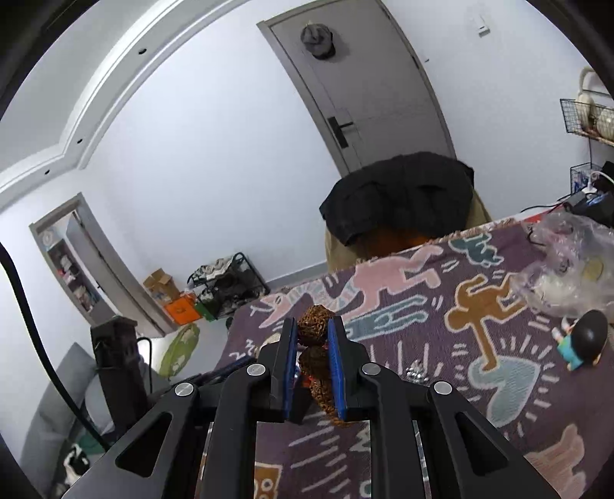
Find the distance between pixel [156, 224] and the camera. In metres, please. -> 1.914 m
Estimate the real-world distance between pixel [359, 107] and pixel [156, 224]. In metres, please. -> 2.029 m
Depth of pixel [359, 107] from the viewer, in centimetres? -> 129.5 cm
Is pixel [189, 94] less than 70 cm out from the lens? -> no
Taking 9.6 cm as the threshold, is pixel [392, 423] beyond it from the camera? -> no
